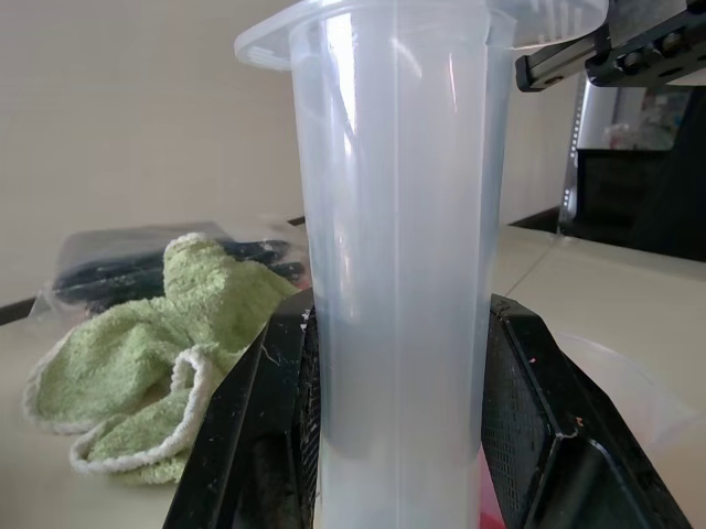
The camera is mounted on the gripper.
### i need the depth for pixel <452, 330>
I need it in cm. Digits only.
7.4

### Along the viewing direction, how far away is pixel <447, 266> in cm? Digits only.
7.0

### How far is pixel <447, 266> to pixel <394, 393> in cm? Digits only.
2.5

### what depth is pixel <278, 39> at
I need it in cm. Digits only.
7.2

